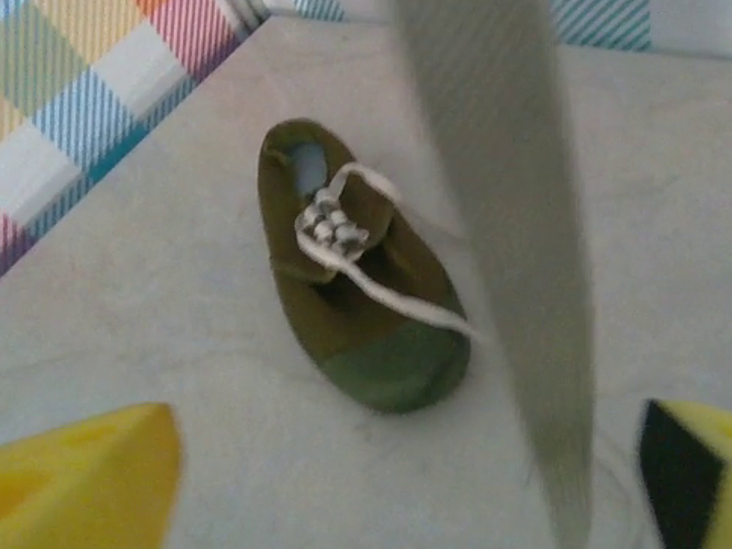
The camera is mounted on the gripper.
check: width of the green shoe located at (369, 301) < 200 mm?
yep
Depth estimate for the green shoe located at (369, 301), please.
36 cm
